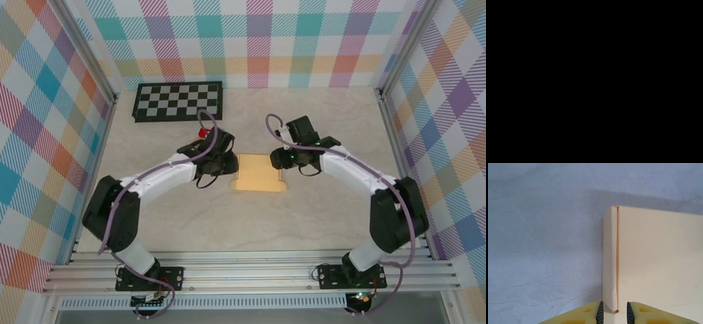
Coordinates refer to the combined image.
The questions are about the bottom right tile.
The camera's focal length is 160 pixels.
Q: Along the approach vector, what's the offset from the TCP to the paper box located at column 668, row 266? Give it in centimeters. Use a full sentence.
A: The fingertips would draw even with the paper box located at column 668, row 266 after a forward move of 7.4 centimeters.
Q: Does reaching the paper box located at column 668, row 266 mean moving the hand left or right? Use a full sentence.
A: To center on the paper box located at column 668, row 266, the arm must translate right.
